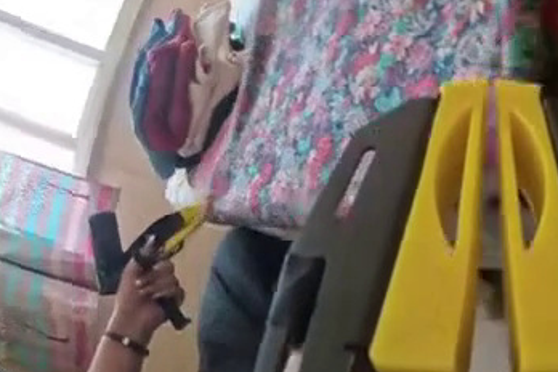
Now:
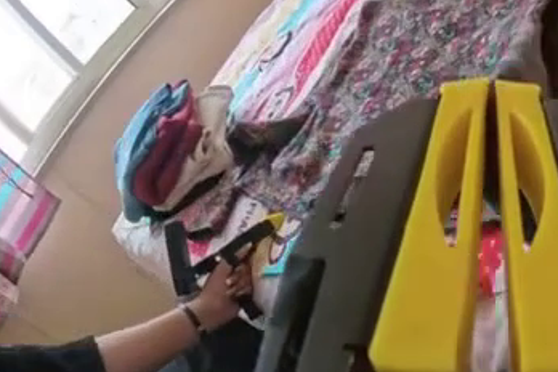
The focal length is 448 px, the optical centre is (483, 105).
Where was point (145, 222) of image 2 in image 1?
[180, 173]
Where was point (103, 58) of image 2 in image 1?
[117, 35]
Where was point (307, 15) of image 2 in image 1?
out of view
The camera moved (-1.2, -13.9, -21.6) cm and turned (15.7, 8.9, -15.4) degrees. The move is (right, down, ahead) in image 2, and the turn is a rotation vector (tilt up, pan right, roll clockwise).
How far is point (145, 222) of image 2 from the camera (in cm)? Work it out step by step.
Match in image 1: (180, 173)
Lens distortion: too large to triangulate
Depth ≈ 101.0 cm
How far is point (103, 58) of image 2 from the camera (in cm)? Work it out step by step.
Match in image 1: (117, 35)
Lens distortion: too large to triangulate
Depth ≈ 157.1 cm
